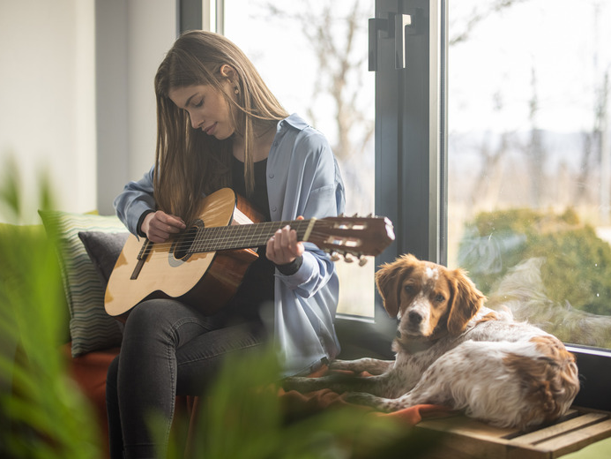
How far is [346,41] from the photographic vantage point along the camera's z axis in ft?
5.45

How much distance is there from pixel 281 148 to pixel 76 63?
1274 mm

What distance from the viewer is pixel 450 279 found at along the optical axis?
1.22 metres

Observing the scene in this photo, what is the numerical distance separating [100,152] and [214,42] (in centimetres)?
110

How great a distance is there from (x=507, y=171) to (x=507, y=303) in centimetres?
31

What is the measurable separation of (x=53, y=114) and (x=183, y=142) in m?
0.91

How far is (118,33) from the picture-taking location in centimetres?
235

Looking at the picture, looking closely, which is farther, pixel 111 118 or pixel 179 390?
pixel 111 118

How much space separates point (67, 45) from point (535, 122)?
1.77m

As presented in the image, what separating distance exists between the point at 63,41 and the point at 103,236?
0.93 m

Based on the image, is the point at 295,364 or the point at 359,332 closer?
the point at 295,364

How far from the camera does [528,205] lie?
131 cm

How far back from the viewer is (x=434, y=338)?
1.22 metres

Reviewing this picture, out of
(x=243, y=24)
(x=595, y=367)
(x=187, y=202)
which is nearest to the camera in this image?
(x=595, y=367)

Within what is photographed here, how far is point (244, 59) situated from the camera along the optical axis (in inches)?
57.0

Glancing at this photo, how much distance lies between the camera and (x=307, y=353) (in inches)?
54.1

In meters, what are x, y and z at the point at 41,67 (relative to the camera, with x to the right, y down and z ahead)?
(-0.98, -0.60, 2.13)

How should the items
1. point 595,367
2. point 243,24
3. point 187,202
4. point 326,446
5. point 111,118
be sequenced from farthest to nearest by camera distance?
point 111,118, point 243,24, point 187,202, point 595,367, point 326,446

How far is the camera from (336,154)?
1674 mm

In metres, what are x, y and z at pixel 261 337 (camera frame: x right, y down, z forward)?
(-0.10, 0.26, 1.35)

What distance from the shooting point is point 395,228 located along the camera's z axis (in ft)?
4.98

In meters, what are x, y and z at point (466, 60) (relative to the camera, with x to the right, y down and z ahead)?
(0.41, -0.42, 1.41)

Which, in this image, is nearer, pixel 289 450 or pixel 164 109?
pixel 289 450
